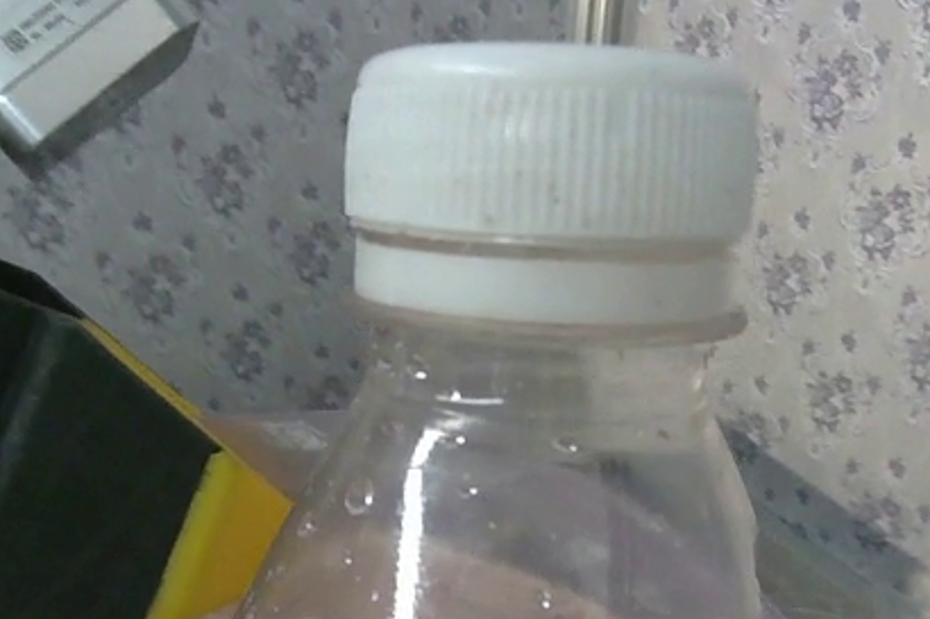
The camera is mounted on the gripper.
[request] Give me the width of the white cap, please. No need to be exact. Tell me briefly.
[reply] Best guess: 20 millimetres.
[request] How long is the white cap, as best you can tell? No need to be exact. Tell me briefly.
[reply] Estimated 32 millimetres.
